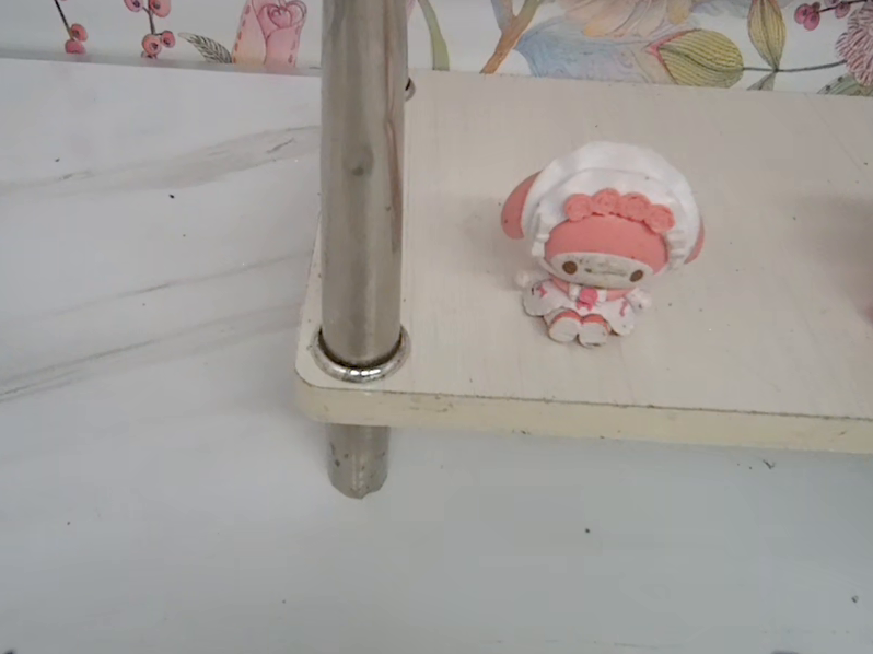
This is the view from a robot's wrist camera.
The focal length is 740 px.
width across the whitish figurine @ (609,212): 4.5 cm
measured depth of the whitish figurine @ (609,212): 20.8 cm
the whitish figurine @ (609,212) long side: 6.4 cm
